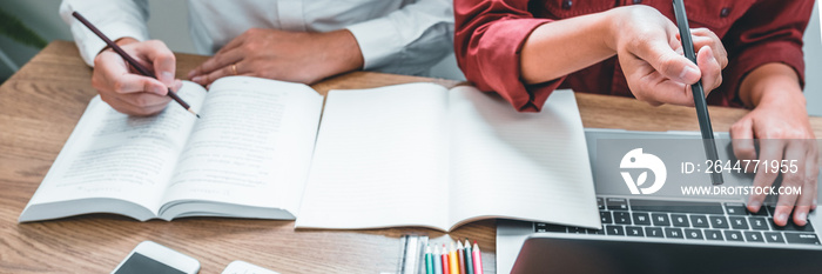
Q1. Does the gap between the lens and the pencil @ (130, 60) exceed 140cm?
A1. no

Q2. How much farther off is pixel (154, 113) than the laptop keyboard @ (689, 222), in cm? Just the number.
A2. 11.7

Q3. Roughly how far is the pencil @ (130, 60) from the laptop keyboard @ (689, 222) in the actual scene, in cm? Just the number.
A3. 58.1

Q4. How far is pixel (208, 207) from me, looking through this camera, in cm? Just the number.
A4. 55.3

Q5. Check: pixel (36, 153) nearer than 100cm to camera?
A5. yes

